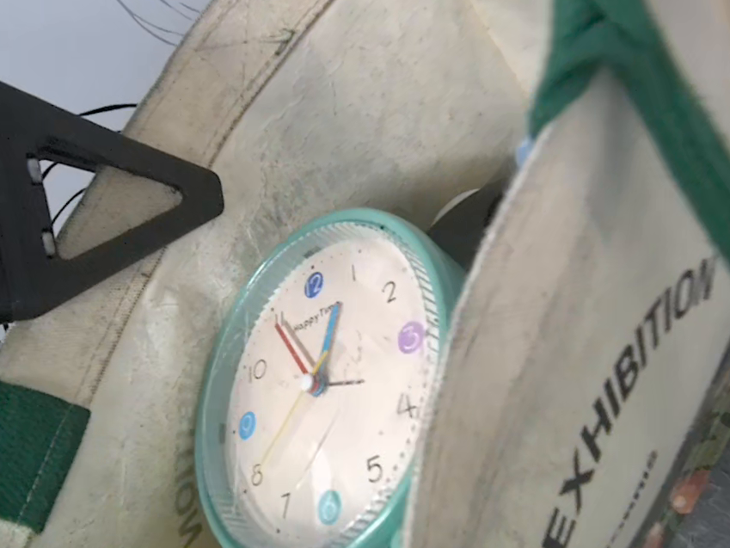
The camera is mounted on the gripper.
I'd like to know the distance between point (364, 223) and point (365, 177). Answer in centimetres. 6.0
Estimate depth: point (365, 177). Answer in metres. 0.273
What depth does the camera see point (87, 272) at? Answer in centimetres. 20.5
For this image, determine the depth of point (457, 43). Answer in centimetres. 25.0
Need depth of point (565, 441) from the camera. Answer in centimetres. 11.4
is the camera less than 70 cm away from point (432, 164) yes
